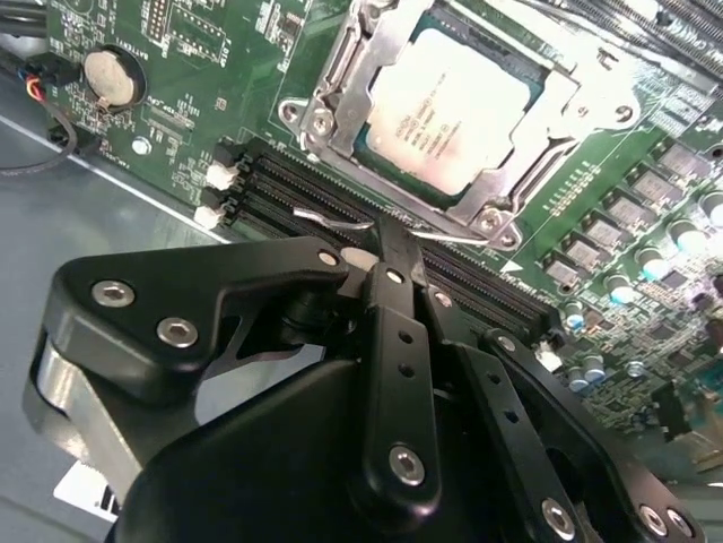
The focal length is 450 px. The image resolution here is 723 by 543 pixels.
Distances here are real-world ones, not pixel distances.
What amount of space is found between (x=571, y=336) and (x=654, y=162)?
71mm

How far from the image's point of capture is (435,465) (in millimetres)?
67

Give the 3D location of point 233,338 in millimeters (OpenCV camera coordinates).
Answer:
(-27, 15, 96)

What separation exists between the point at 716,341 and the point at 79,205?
253 millimetres

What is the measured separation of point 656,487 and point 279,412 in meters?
0.078

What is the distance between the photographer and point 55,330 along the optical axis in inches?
2.73

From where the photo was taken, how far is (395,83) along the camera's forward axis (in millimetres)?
142

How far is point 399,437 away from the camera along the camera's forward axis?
6.9 centimetres

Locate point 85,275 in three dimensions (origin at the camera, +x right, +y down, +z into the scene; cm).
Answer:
(-4.5, 0.1, 7.3)

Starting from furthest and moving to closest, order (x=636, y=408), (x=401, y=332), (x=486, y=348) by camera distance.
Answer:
(x=636, y=408) > (x=486, y=348) > (x=401, y=332)

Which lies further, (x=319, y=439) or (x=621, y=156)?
(x=621, y=156)

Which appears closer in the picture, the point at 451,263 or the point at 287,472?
the point at 287,472

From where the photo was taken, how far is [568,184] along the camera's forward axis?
6.11 inches

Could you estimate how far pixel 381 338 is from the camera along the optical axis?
3.57 inches

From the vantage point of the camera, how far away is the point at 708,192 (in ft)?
0.478

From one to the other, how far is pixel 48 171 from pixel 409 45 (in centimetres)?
15.1

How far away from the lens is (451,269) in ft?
0.605

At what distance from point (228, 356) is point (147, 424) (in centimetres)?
3.0

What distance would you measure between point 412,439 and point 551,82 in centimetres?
11.5

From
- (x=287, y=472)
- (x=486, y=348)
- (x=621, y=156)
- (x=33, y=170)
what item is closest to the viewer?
(x=287, y=472)

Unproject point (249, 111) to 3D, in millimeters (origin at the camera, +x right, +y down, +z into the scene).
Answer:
(-42, -59, 167)

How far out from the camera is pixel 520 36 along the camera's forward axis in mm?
130
